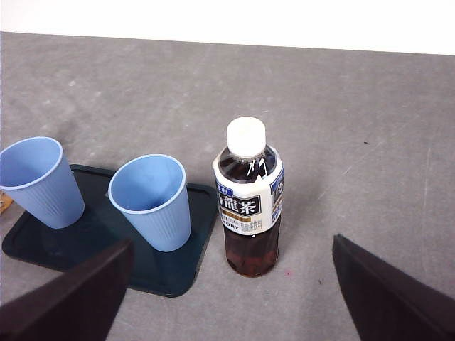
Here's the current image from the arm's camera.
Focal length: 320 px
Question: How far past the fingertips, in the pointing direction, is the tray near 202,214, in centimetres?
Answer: 28.0 centimetres

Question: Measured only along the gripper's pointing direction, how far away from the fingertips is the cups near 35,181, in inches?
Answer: 8.8 inches

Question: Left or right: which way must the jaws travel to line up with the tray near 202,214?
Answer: Left

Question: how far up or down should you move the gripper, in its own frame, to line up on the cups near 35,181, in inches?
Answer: 2.7 inches down

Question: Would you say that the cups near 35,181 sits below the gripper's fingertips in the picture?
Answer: No

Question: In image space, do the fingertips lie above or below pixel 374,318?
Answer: Above

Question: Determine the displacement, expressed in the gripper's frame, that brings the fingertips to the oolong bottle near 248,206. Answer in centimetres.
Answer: 1.2 centimetres to the right / 5.6 centimetres down / 13.9 centimetres forward

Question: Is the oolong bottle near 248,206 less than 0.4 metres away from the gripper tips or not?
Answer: Yes

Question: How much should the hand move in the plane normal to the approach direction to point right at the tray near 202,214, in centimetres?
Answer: 4.1 centimetres to the left / 14.3 centimetres down

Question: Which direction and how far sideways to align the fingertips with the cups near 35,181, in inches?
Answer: 8.6 inches to the left

